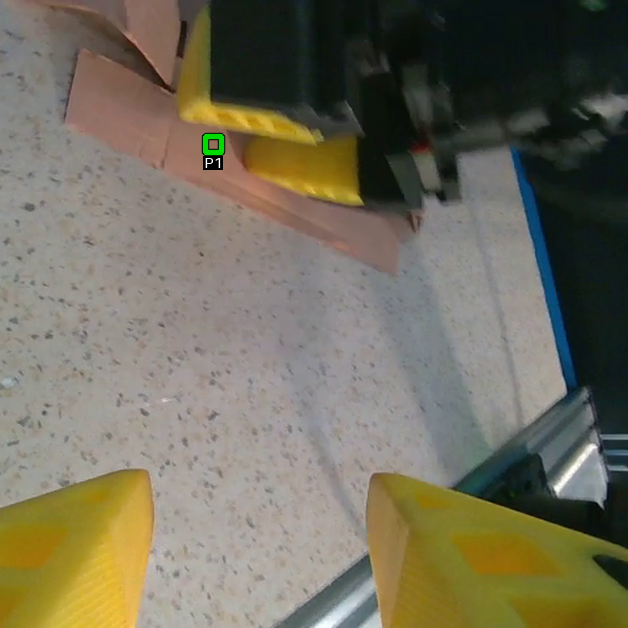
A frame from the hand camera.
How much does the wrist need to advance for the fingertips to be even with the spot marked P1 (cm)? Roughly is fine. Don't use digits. Nineteen centimetres
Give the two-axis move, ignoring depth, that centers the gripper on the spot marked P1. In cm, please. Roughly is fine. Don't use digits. Left two centimetres; up three centimetres
